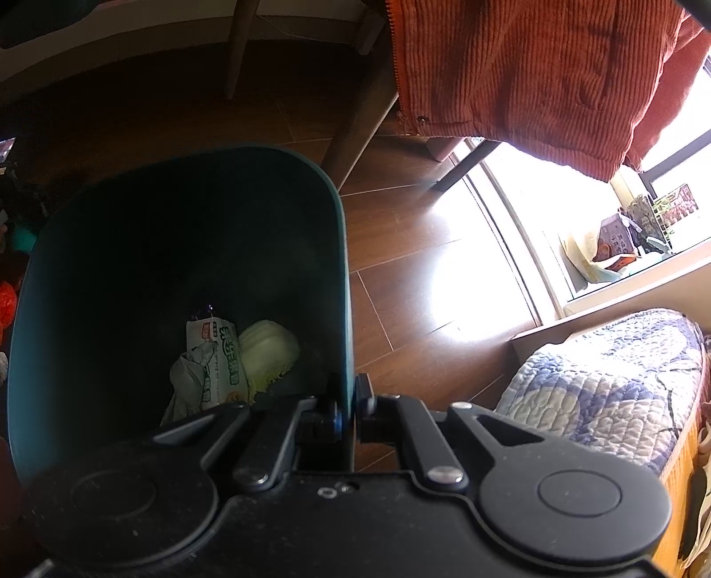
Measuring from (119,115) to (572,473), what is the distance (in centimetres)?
82.9

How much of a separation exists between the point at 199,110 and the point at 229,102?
7.0 cm

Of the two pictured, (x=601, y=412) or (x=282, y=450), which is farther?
(x=601, y=412)

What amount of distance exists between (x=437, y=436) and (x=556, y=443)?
0.096 feet

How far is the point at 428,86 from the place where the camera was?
0.198m

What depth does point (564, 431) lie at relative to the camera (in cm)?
19.4

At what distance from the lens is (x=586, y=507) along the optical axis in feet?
0.124

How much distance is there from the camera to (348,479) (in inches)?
2.24

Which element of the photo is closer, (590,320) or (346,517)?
(346,517)

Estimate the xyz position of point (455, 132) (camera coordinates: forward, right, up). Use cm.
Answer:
(23.8, 8.8, 14.5)

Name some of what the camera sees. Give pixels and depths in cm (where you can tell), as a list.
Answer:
- orange corduroy jacket (533,76): 15.6 cm
- dark green bin (342,267)
- patterned quilt (613,383): 19.4 cm

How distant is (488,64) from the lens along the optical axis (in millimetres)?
156

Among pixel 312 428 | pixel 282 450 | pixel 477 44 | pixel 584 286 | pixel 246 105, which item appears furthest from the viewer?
pixel 584 286

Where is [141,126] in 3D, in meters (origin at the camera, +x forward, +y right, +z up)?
(0.501, -0.433, 0.370)

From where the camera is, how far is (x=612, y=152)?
147mm

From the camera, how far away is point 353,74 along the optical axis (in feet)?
2.484

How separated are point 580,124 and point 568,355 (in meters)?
0.217

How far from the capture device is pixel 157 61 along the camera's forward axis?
545 mm
